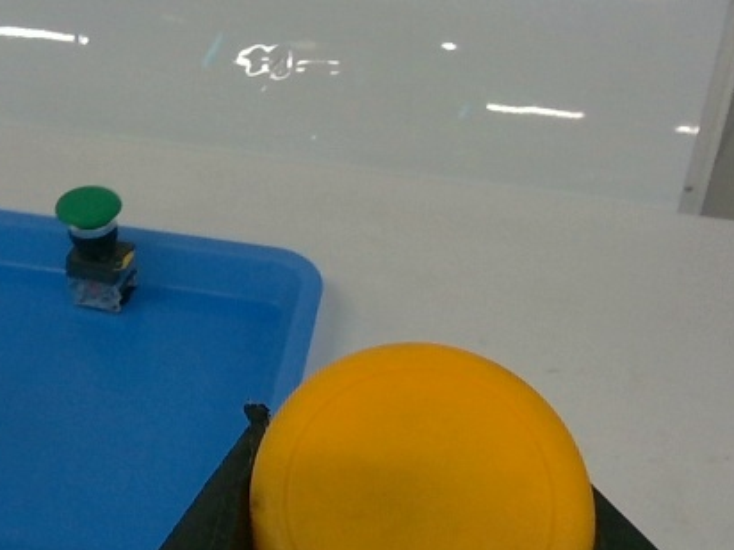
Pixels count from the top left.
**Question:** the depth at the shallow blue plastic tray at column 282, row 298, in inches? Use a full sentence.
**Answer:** Looking through the camera, the shallow blue plastic tray at column 282, row 298 is about 18.2 inches away.

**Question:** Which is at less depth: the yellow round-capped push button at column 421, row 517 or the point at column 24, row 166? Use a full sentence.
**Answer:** Out of the yellow round-capped push button at column 421, row 517 and the point at column 24, row 166, closest to the camera is the yellow round-capped push button at column 421, row 517.

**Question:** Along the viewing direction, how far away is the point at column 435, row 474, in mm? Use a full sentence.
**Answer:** The distance from the camera to the point at column 435, row 474 is 76 millimeters.

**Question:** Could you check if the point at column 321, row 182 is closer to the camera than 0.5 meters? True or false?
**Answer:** false

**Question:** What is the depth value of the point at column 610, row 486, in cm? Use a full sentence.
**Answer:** The z-distance from the camera to the point at column 610, row 486 is 39.5 centimeters.

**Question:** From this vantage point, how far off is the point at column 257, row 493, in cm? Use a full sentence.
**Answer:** Along the camera's viewing axis, the point at column 257, row 493 is 7.8 centimeters out.

